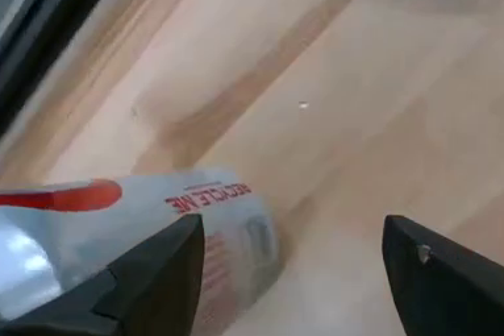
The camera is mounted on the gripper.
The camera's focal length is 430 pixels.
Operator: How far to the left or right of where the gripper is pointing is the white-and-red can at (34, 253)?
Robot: Left: 5.6 centimetres.
